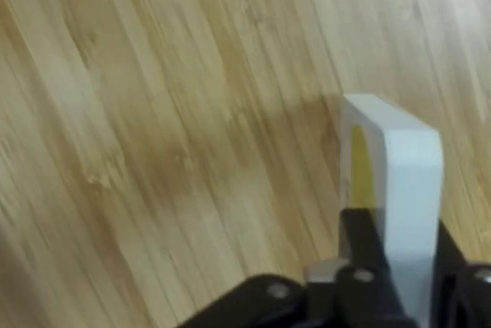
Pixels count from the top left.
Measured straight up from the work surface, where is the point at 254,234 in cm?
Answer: about 0.0 centimeters
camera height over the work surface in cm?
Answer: about 22.5 centimeters
